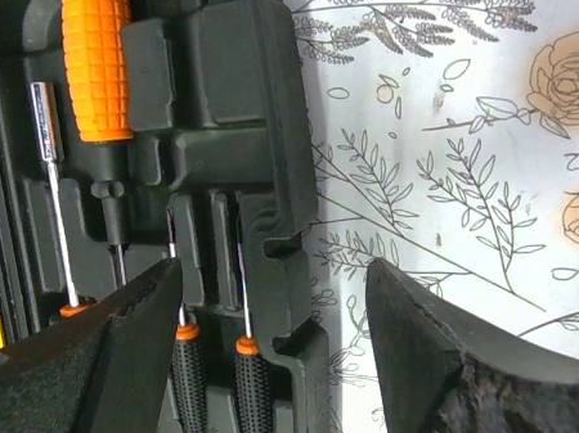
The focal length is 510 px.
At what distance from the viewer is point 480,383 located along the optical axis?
0.068 metres

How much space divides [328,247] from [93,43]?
0.113 metres

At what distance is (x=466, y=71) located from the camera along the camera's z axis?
15.5cm

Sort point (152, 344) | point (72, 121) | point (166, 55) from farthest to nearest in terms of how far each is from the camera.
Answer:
point (72, 121), point (166, 55), point (152, 344)

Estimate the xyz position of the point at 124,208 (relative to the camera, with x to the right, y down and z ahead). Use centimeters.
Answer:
(-6.6, -0.3, 19.9)

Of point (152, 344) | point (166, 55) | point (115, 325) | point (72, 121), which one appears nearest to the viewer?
point (115, 325)

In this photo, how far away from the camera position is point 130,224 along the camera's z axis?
202mm

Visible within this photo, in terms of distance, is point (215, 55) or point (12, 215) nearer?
point (215, 55)

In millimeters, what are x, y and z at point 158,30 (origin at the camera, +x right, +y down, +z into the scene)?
(-45, -64, 169)

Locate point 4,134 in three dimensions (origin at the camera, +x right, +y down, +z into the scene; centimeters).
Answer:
(-12.4, -3.6, 21.3)

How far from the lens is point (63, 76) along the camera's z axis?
20.7cm

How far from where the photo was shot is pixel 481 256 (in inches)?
6.46

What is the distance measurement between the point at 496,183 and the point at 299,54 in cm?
7.9

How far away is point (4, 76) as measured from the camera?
0.209m

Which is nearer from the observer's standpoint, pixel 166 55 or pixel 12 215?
pixel 166 55

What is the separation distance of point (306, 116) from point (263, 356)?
83mm

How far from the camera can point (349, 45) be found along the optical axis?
0.169 metres

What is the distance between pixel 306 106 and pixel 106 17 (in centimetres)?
7.9

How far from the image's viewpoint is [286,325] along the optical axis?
0.163 meters

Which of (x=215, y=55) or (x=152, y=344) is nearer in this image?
(x=152, y=344)

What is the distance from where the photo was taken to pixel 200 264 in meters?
0.184

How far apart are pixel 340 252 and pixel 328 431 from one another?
6.9cm

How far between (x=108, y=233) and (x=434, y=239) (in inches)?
4.93
